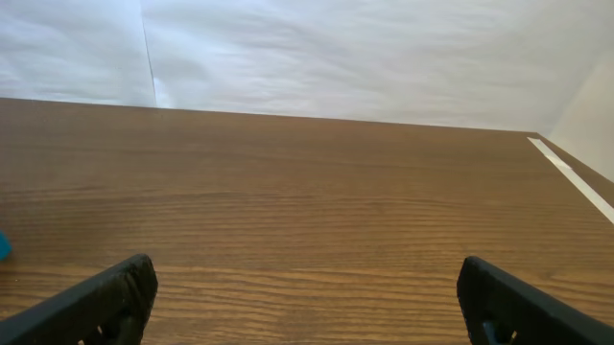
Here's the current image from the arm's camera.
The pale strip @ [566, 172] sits 54.1 cm from the camera.
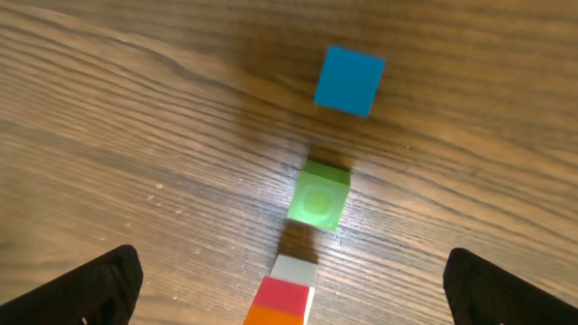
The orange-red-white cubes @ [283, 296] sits 15.6 cm from the camera.
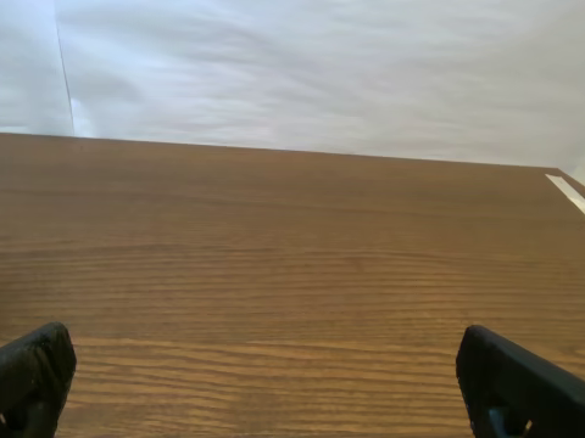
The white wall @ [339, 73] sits 58.2 cm from the camera.
